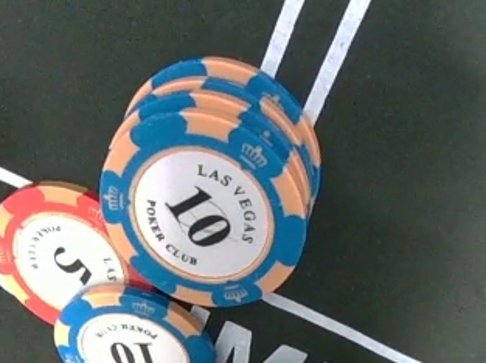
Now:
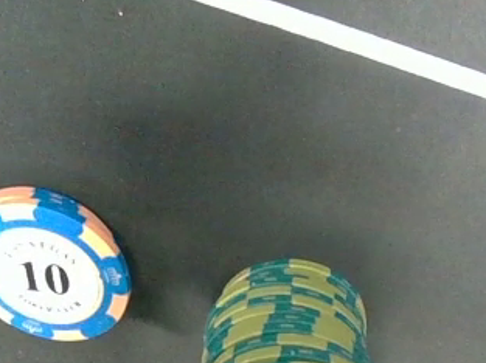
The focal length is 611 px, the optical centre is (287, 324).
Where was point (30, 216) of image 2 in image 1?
out of view
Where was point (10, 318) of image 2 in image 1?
out of view
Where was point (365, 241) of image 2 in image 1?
out of view
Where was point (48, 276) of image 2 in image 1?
out of view
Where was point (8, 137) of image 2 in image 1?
out of view
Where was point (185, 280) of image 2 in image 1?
out of view
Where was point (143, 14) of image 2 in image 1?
out of view
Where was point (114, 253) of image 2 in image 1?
out of view
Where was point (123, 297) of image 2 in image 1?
out of view
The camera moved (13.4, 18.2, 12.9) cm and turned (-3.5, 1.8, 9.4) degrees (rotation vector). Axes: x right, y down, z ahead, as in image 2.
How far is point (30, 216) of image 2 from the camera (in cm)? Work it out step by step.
Match in image 1: out of view, so can't triangulate
Depth by eye: about 13.3 cm
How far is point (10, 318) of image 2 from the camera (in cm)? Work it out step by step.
Match in image 1: out of view, so can't triangulate
Depth by eye: about 15.2 cm
